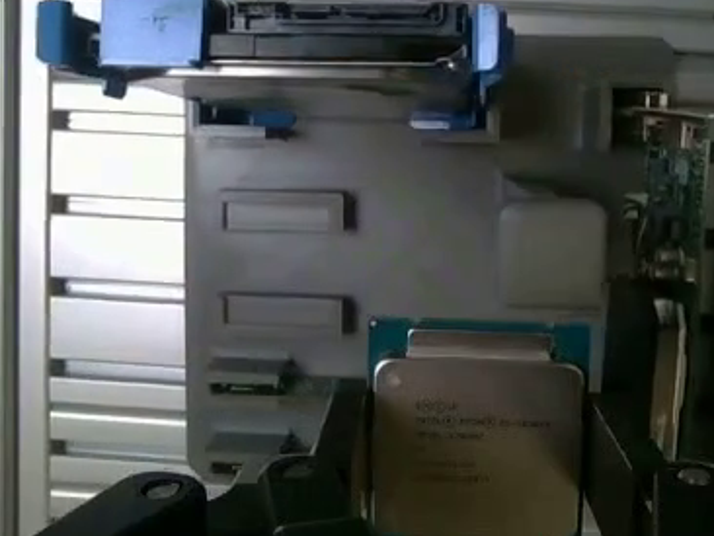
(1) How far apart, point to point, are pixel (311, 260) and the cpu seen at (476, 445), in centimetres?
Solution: About 21.7 centimeters.
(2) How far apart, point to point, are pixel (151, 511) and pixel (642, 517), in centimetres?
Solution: About 6.6 centimeters.
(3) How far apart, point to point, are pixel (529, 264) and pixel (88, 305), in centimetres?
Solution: About 24.5 centimeters.
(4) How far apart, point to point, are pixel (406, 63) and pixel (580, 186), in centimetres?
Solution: About 16.4 centimeters.
